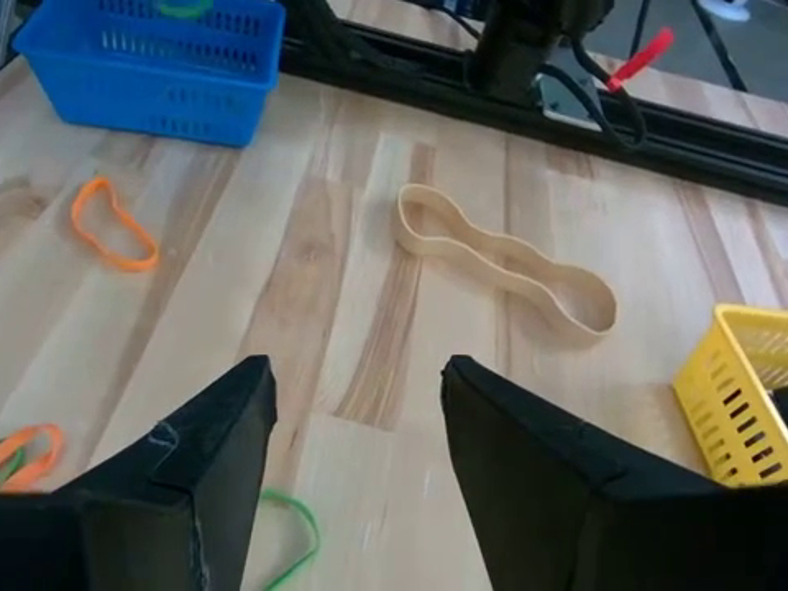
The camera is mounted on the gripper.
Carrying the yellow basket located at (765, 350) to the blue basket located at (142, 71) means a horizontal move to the left in the frame.
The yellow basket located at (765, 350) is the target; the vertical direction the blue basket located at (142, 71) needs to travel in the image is down.
